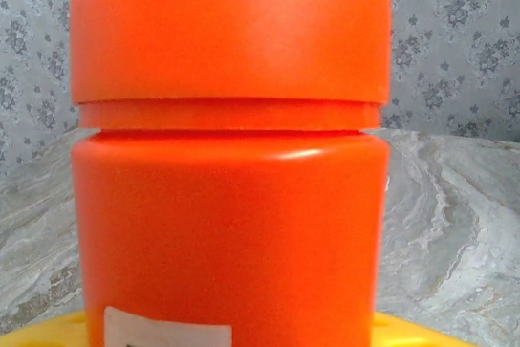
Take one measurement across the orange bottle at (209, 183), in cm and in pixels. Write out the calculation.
True size ≈ 4.4 cm
Edge pixels: (74, 183), (383, 183)
Size in pixels = 383 − 74 = 309 px
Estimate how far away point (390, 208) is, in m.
0.44
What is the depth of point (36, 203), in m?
0.50
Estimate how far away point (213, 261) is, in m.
0.04
